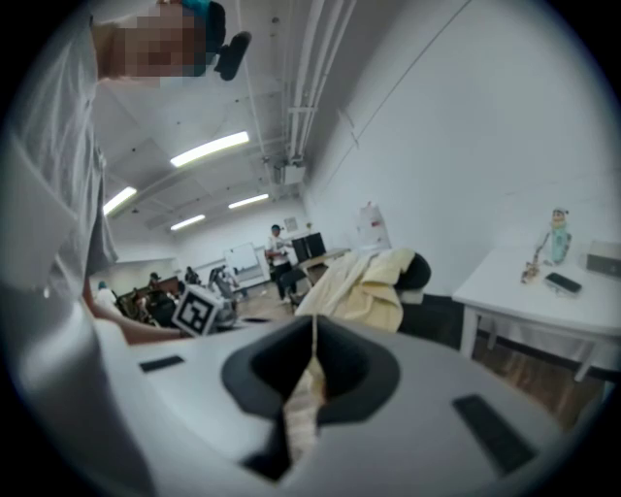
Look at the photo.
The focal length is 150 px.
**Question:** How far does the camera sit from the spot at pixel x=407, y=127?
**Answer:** Maybe 884 mm.

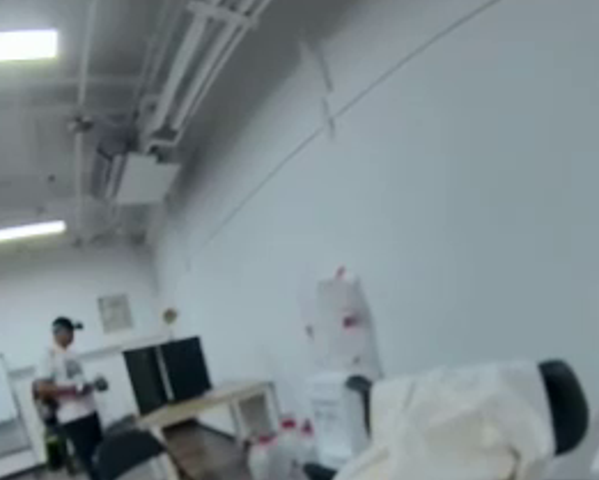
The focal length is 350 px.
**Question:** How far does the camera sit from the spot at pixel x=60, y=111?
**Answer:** Maybe 2790 mm.

